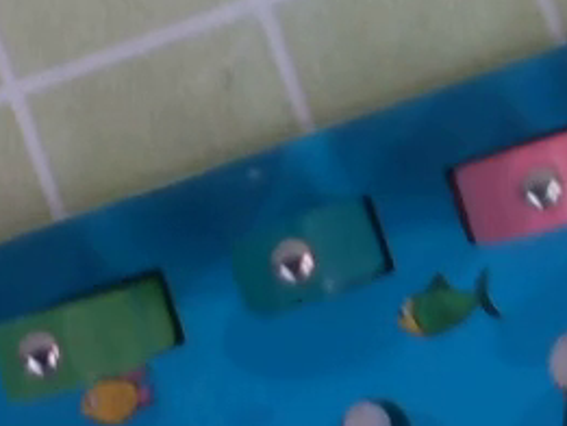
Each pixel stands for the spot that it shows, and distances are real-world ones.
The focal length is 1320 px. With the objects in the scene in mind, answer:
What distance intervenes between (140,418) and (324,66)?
7.2 cm

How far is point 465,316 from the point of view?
0.23m

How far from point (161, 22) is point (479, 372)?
0.09 m

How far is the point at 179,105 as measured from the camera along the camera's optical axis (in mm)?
246

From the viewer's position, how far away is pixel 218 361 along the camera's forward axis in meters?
0.24

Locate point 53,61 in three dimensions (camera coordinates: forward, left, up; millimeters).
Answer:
(250, 42, 28)

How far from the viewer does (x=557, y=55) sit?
22.7 centimetres

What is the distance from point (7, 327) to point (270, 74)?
2.59 inches

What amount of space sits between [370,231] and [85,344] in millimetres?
50

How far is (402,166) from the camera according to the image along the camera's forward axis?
231mm

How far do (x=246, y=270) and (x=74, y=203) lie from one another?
4.5 centimetres

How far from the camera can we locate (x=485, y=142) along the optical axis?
229 mm

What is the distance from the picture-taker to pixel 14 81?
251mm

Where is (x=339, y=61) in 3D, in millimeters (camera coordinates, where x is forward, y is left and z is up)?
(241, -10, 28)

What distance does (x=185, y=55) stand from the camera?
24.6 cm

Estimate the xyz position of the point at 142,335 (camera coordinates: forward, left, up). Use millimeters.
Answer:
(223, 23, -20)

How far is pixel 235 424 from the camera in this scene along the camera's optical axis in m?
0.24
